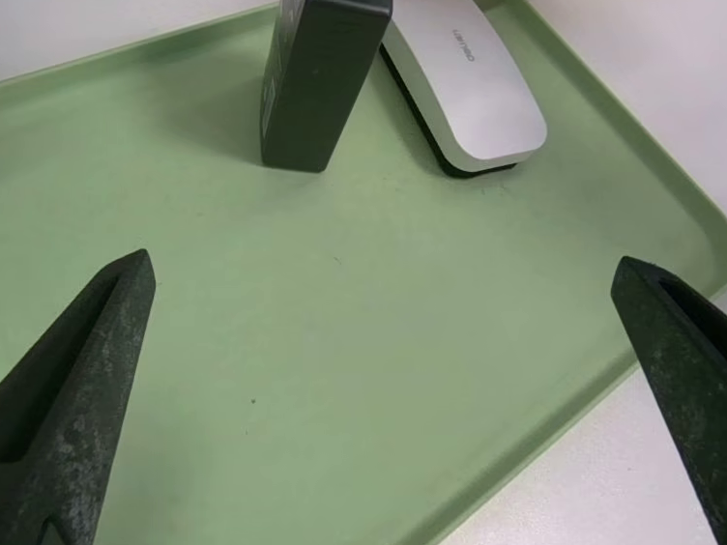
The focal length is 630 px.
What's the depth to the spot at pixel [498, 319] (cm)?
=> 31
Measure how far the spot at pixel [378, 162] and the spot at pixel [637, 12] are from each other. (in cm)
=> 28
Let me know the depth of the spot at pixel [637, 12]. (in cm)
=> 47
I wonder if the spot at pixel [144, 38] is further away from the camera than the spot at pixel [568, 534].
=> Yep
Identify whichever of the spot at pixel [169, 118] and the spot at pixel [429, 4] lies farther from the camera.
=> spot at pixel [429, 4]
